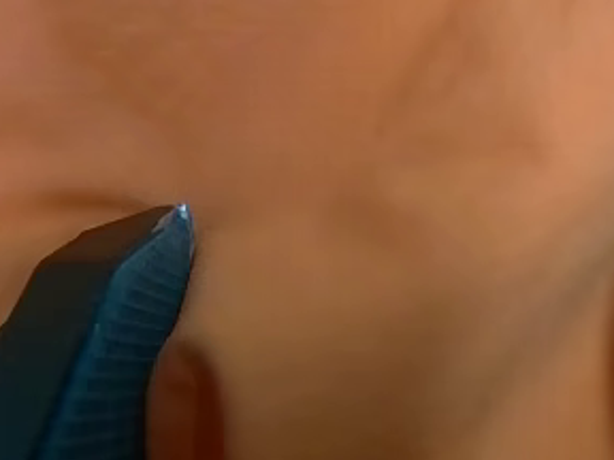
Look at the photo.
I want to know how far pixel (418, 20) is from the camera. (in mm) 94 millimetres.
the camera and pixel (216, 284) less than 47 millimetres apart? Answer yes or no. No.
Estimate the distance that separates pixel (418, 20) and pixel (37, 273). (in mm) 49 millimetres.
